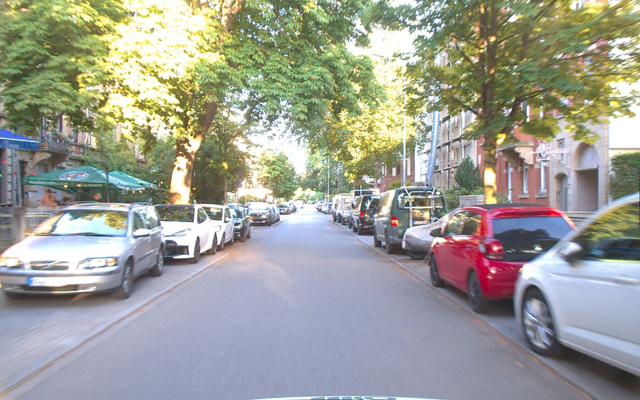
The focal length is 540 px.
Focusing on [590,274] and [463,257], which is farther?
[463,257]

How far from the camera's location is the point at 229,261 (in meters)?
14.5

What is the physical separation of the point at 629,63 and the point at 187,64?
36.0 feet

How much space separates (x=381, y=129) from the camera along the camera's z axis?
38.1 metres

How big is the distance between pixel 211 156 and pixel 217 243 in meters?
19.2

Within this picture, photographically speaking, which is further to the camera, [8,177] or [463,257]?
[8,177]

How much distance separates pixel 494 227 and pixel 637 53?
5.48m

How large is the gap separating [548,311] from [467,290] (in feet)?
8.89

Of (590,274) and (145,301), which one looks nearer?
(590,274)

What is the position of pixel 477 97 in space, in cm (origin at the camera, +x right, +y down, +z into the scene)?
(447, -278, 1575)

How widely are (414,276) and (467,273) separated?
3.50m

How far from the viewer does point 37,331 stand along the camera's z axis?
631 cm

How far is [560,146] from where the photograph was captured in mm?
25845

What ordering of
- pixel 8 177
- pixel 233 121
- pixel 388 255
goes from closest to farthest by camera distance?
1. pixel 388 255
2. pixel 8 177
3. pixel 233 121

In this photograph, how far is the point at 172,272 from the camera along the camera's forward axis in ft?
38.9

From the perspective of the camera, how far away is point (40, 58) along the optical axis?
54.1 ft

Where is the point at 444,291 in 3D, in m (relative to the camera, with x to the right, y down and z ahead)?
(2.07, 1.57, 9.30)

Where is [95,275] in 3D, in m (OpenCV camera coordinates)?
(-3.28, 1.07, 7.69)

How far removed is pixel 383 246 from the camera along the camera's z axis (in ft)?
63.8

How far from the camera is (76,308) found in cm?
761

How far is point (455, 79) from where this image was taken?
14915 millimetres

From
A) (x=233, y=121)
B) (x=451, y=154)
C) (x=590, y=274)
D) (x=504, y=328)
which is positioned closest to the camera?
(x=590, y=274)

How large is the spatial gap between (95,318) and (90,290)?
73 centimetres
